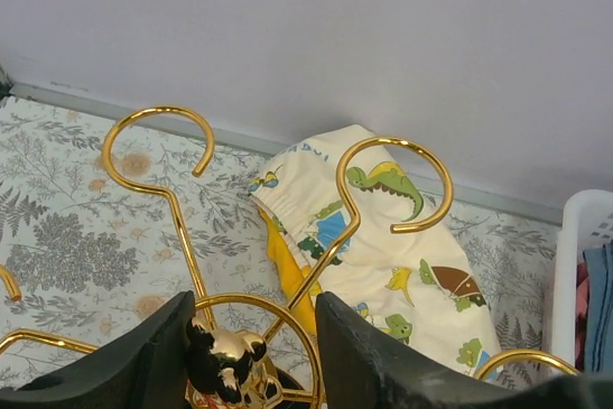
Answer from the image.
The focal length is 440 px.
To slide the dinosaur-print cloth seen at (409, 284) to the nearest side edge of the photo, which way should it move, right or left?
=> Right
Which way, right or left, is the correct direction to pan the camera to centre the white slotted basket seen at (586, 228)?
=> Right
Someone facing the camera is told to glance toward the white slotted basket seen at (586, 228). With 12 o'clock straight ahead, should they glance nearer 9 o'clock or 3 o'clock?
=> 9 o'clock
Which border of the image, right or left, is farther from the dinosaur-print cloth seen at (409, 284)?
=> Left
